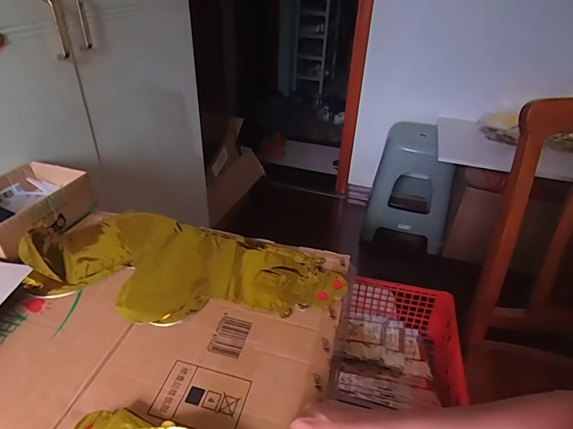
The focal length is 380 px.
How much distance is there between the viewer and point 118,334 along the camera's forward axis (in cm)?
46.2

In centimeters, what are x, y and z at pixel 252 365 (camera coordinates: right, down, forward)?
(-3.9, 17.3, 43.8)

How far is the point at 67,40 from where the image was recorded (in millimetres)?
722

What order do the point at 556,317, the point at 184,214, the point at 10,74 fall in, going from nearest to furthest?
the point at 10,74, the point at 556,317, the point at 184,214

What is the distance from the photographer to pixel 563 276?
0.877m

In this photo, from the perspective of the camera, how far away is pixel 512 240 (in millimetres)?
861

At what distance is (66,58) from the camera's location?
0.717 m

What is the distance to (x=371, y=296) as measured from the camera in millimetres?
988

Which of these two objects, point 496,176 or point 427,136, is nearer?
point 496,176

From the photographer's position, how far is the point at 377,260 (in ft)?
7.413

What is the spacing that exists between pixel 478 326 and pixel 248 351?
2.373 ft

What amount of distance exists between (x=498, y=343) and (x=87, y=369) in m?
0.939

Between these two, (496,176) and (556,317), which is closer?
(556,317)

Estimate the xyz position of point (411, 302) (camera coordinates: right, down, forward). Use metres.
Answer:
(0.313, 0.222, 0.967)

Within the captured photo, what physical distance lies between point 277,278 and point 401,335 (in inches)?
22.27

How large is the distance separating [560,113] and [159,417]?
87.1 cm

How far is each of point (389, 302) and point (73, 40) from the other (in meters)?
0.919

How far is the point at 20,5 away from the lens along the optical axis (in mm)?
633

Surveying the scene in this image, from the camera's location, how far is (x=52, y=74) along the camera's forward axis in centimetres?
71.9

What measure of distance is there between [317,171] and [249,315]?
7.950ft

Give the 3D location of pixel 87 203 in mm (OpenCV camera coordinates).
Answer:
(-350, -20, 667)

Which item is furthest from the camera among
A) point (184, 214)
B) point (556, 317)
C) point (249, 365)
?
point (184, 214)

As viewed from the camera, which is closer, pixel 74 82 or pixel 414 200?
pixel 74 82
